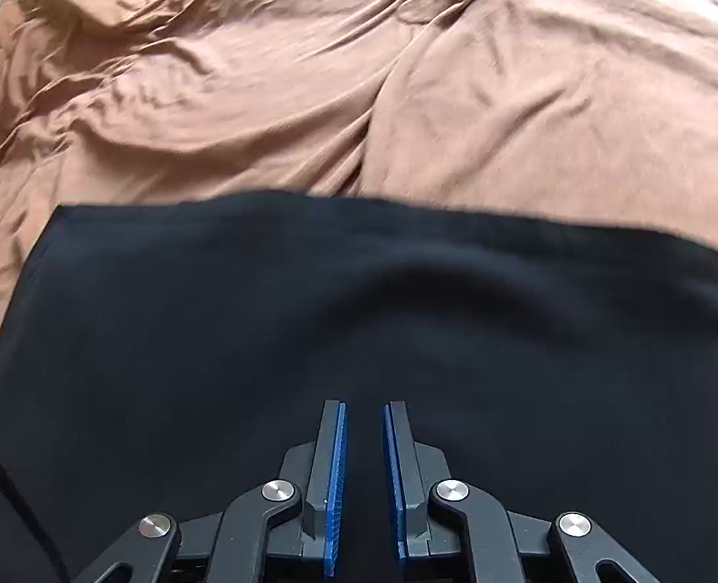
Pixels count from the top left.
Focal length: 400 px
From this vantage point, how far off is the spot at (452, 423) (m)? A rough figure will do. 0.12 metres
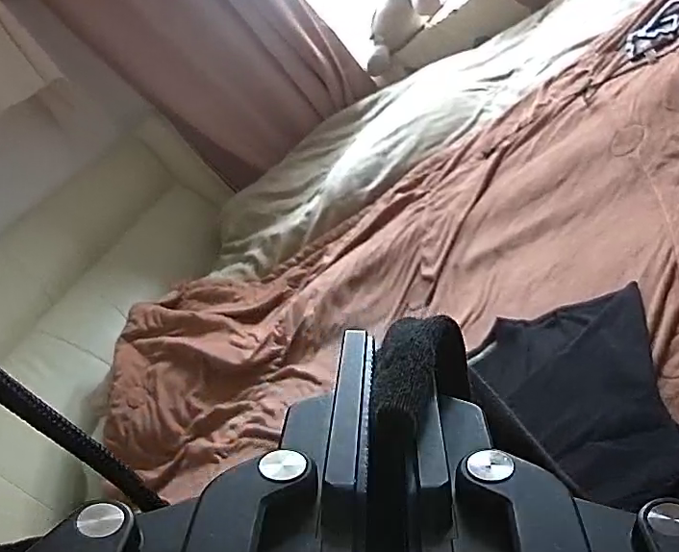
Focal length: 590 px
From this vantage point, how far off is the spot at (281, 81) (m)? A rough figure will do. 1.77 metres
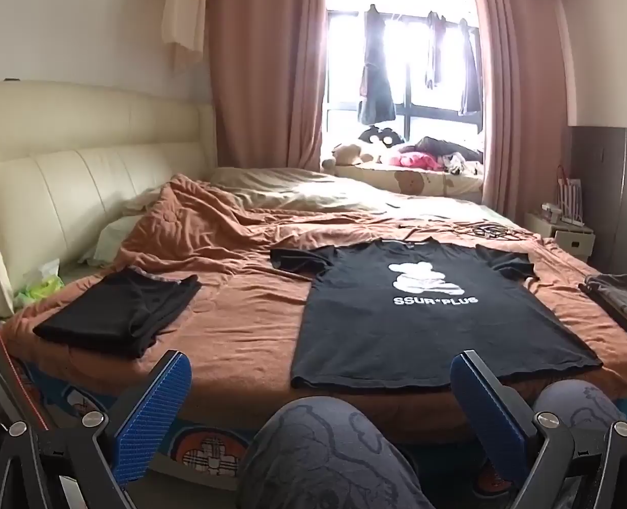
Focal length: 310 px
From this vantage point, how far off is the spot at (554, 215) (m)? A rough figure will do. 1.54 metres
